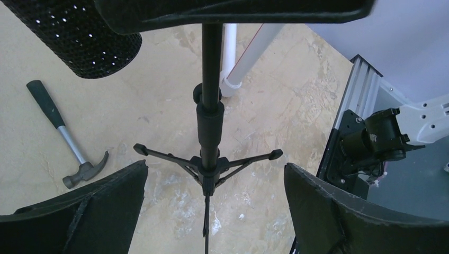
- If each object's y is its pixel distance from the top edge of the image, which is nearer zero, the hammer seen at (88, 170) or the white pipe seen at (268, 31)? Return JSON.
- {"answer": "the white pipe"}
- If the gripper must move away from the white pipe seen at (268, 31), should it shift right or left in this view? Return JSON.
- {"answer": "left"}
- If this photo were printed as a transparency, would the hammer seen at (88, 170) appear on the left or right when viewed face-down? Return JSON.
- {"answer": "right"}
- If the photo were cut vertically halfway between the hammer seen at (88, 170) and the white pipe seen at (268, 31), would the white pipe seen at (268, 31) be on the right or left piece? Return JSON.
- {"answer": "right"}
